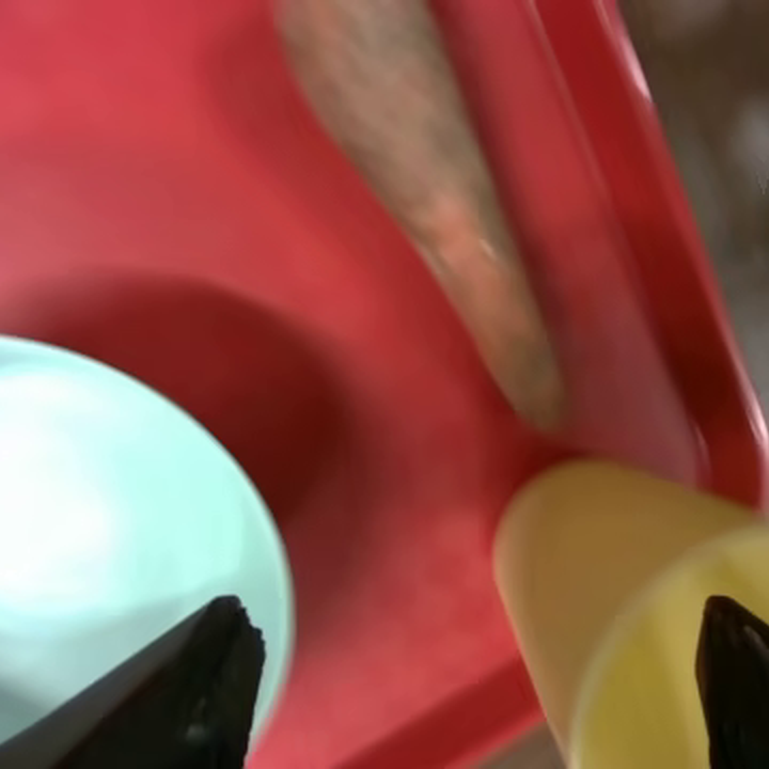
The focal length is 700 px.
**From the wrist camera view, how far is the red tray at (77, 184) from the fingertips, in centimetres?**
14.3 centimetres

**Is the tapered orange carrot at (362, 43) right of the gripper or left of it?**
left

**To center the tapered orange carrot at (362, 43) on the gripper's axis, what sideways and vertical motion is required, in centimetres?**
left by 2.4 centimetres, up by 7.3 centimetres

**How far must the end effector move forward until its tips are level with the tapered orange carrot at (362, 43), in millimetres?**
92 millimetres

